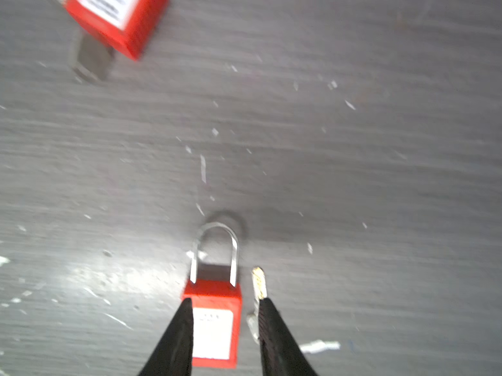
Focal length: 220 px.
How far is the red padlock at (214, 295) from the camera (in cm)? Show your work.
True size ≈ 3.7 cm
Endpoints: (182, 295), (241, 295)
Apparent size = 241 - 182 = 59 px
Depth = focal length * true size / apparent size = 220 * 3.7 / 59 = 13.8 cm
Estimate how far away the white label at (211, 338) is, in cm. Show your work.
True size ≈ 3.1 cm
Endpoints: (210, 358), (213, 309)
Apparent size = sqrt((213 - 210)^2 + (358 - 309)^2) = 49 px
Depth = focal length * true size / apparent size = 220 * 3.1 / 49 = 13.9 cm
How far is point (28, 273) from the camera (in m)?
0.152
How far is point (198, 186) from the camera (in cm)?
15.1
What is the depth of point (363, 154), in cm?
15.4
